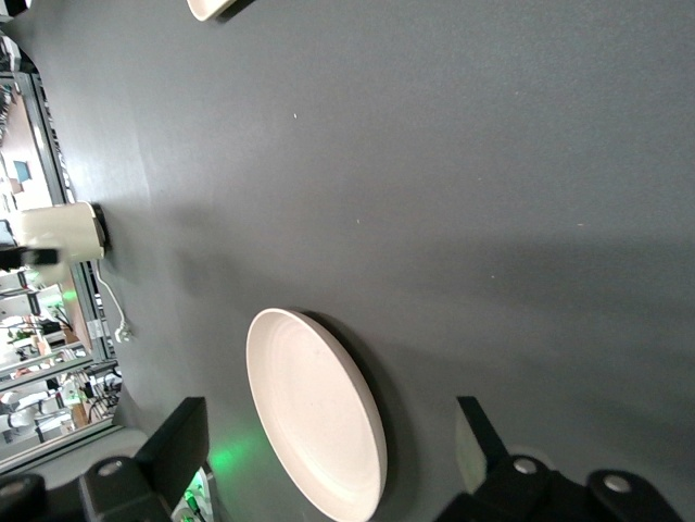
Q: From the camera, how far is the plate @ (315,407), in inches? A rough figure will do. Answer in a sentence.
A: The plate @ (315,407) sits 16 in from the camera.
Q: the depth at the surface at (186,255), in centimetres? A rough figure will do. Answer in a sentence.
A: The surface at (186,255) has a depth from the camera of 58 cm.
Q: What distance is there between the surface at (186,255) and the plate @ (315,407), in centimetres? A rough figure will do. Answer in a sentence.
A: The vector from the surface at (186,255) to the plate @ (315,407) has a length of 30 cm.
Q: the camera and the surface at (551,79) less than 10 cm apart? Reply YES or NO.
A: NO.
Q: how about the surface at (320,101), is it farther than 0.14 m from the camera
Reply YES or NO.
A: YES.
